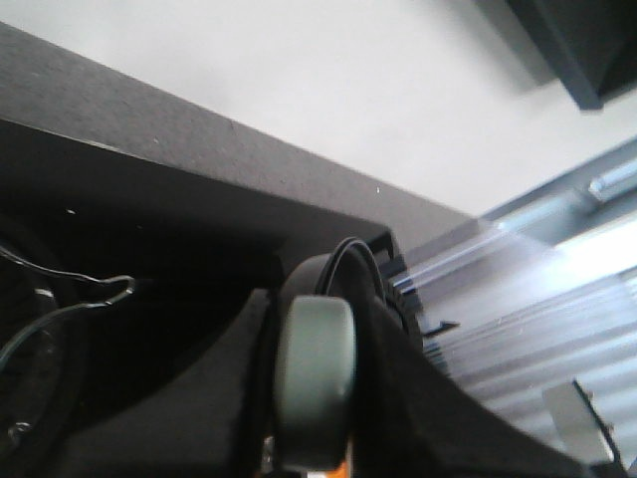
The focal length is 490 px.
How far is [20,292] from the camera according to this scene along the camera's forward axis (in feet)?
0.934

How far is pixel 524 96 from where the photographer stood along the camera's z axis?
719 mm

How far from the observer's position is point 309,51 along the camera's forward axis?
51.5 centimetres

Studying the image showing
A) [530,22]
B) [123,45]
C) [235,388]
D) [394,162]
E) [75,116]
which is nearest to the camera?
[235,388]

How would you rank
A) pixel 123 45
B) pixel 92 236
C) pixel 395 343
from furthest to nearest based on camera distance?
pixel 123 45 → pixel 92 236 → pixel 395 343

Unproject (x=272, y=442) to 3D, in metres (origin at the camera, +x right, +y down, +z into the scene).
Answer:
(-0.009, 0.045, 0.097)

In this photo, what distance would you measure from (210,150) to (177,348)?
233 millimetres

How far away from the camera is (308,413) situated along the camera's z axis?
9.1cm

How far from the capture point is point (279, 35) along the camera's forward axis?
1.588 feet

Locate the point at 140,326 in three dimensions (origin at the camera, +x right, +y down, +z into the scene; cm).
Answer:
(-13.0, 7.9, 35.7)

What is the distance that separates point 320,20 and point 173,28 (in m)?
0.140

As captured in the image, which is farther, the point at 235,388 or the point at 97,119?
the point at 97,119

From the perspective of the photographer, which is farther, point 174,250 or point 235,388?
point 174,250

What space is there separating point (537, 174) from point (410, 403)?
104.0 centimetres

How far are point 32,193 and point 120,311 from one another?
0.103 meters

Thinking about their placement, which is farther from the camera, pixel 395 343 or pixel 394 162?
pixel 394 162

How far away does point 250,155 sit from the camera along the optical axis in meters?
0.582

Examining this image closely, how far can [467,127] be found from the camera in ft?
2.484

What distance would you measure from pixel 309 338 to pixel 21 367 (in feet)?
0.816

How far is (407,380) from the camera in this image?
8.2 cm

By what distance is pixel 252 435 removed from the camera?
0.077 metres

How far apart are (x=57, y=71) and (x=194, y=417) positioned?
44.0 centimetres

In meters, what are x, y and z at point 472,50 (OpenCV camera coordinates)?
(0.185, -0.201, 0.594)
